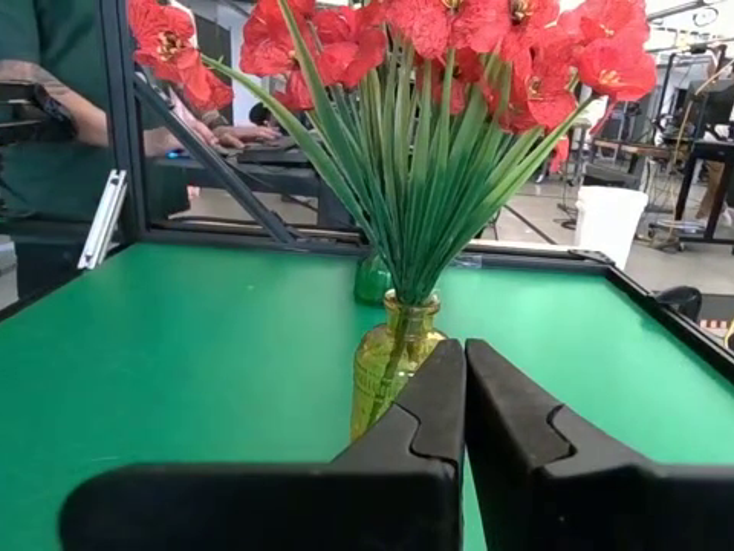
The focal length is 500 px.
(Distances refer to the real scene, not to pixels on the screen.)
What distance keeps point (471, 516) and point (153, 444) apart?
223mm

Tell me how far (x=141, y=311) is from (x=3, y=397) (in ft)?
0.551

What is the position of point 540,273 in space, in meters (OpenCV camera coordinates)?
(0.275, -0.003, 0.765)

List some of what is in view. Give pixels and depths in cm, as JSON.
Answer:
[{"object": "yellow vase", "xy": [392, 360], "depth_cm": 29.2}]

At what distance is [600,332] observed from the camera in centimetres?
56.5

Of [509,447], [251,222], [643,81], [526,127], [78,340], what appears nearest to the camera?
[509,447]

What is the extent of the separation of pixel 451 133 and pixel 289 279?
48.9cm

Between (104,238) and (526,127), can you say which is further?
(104,238)

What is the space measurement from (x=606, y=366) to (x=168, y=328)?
45.0 centimetres

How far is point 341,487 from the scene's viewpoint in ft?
0.117

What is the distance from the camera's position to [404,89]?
21.2 cm

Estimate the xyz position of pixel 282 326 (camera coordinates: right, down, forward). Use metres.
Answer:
(-0.089, 0.055, 0.545)

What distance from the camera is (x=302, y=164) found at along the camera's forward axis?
1.177 m

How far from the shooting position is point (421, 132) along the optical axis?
0.221 meters

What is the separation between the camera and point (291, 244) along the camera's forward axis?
795 millimetres

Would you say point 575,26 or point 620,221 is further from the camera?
point 620,221

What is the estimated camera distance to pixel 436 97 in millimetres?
210

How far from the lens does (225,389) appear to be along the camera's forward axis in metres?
0.427
